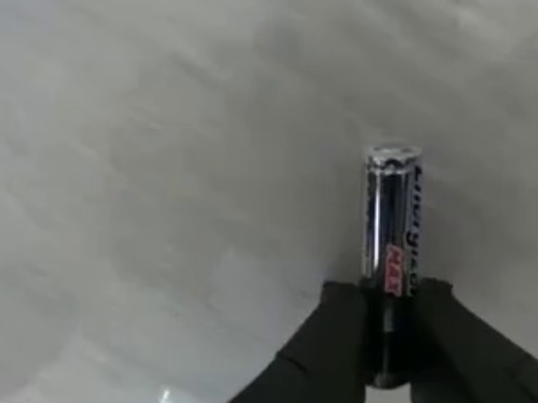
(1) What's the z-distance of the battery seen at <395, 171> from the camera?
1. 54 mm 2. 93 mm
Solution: 2.
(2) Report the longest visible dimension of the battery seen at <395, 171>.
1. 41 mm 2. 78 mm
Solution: 1.
